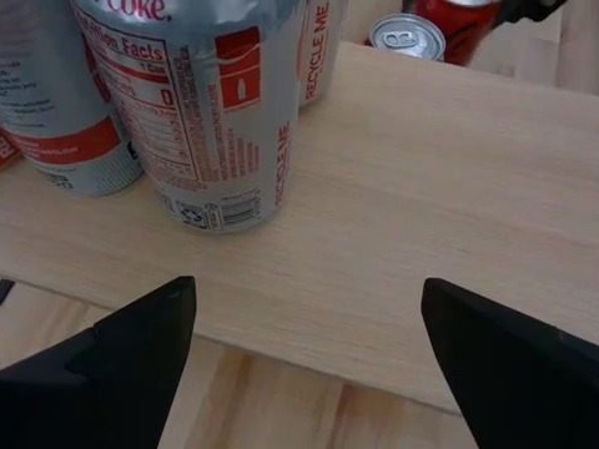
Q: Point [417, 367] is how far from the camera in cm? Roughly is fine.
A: 17 centimetres
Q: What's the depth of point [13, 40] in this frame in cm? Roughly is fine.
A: 11 centimetres
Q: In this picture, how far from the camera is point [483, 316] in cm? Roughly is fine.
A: 8 centimetres
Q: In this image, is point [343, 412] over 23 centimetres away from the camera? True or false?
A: True
